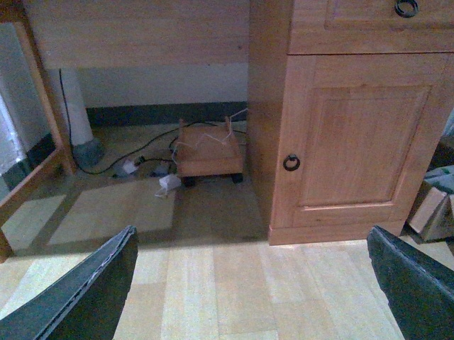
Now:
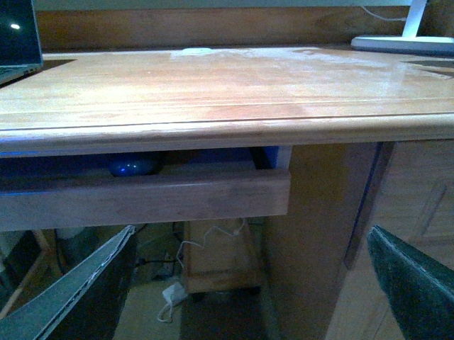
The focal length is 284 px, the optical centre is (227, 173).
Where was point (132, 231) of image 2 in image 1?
on the gripper
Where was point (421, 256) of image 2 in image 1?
on the gripper
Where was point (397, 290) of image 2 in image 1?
on the gripper
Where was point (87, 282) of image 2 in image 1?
on the gripper
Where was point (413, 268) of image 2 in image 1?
on the gripper
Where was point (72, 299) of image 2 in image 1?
on the gripper
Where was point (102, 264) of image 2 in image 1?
on the gripper
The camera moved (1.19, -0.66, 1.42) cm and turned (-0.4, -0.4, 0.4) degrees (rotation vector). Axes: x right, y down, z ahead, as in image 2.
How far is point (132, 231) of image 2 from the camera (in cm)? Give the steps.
Match in image 1: it moves with the camera, so can't triangulate
Depth by eye ≈ 9.4 cm
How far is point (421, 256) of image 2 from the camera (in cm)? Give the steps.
Match in image 1: it moves with the camera, so can't triangulate
Depth by eye ≈ 8.1 cm
